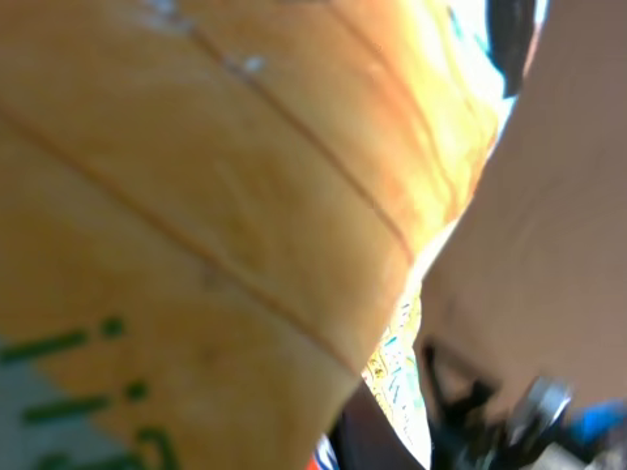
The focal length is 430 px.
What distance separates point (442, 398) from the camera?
0.436 m

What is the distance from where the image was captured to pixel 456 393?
440 millimetres

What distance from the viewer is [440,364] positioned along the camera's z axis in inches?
19.71

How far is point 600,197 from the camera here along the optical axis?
48.3cm

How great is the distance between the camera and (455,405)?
0.422 metres

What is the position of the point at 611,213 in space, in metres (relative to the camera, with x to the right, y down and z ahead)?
(0.328, -0.024, 0.481)

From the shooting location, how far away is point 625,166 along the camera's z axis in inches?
18.46

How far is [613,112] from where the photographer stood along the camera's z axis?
465 mm

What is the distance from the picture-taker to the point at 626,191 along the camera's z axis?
47.2 cm

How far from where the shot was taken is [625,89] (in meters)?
0.457
